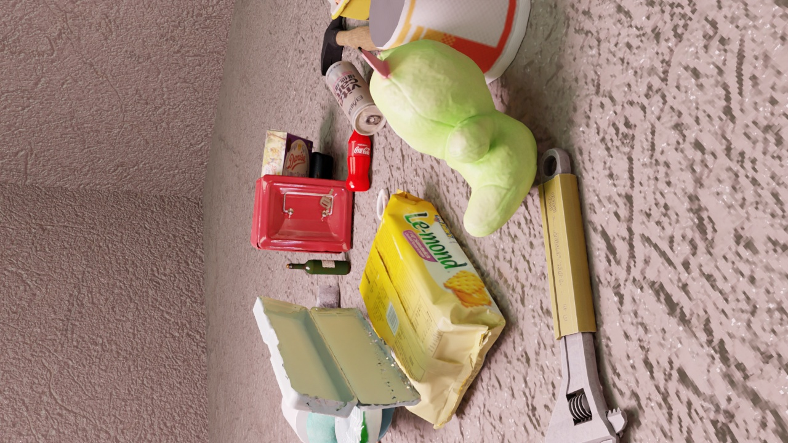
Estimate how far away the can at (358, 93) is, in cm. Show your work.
Endpoints: (334, 63), (376, 133)
Physical size ≈ 12.5 cm
Size in pixels = √((376 - 334)² + (133 - 63)²) = 82 px
Focal length ≈ 560 px
Depth = focal length × physical size / size in pixels = 560 × 12.5 / 82 = 85.4 cm
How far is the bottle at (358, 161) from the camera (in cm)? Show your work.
Endpoints: (356, 131), (354, 192)
Physical size ≈ 9.5 cm
Size in pixels = √((356 - 354)² + (192 - 131)²) = 61 px
Depth = focal length × physical size / size in pixels = 560 × 9.5 / 61 = 87.2 cm
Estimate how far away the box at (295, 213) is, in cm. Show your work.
Endpoints: (252, 213), (352, 213)
Physical size ≈ 16.8 cm
Size in pixels = 352 - 252 = 100 px
Depth = focal length × physical size / size in pixels = 560 × 16.8 / 100 = 94.1 cm
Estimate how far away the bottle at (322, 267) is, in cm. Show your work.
Endpoints: (286, 266), (351, 267)
Physical size ≈ 10.7 cm
Size in pixels = √((351 - 286)² + (267 - 266)²) = 65 px
Depth = focal length × physical size / size in pixels = 560 × 10.7 / 65 = 92.2 cm
